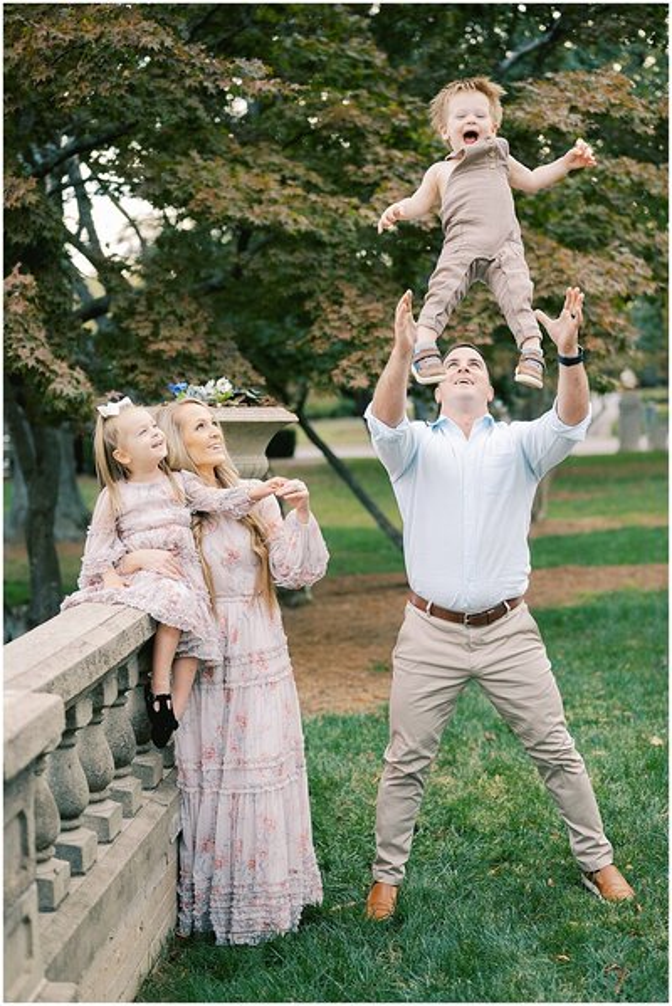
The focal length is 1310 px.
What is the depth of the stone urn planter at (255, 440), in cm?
482.0
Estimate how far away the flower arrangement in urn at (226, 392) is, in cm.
469.1
